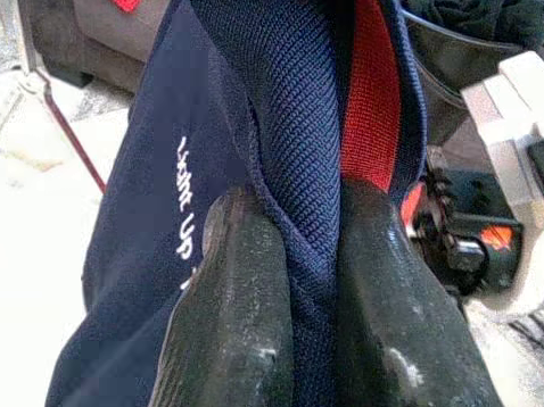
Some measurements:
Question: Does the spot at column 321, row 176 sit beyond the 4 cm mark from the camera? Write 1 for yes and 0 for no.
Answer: 1

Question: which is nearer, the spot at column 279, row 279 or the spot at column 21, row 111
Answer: spot at column 279, row 279

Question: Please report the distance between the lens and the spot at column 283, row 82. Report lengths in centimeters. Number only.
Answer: 7.4

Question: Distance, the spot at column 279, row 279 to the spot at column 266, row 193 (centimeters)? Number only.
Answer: 1.6

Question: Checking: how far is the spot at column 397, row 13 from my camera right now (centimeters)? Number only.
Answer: 7.1

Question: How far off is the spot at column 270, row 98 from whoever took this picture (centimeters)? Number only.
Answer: 7.5

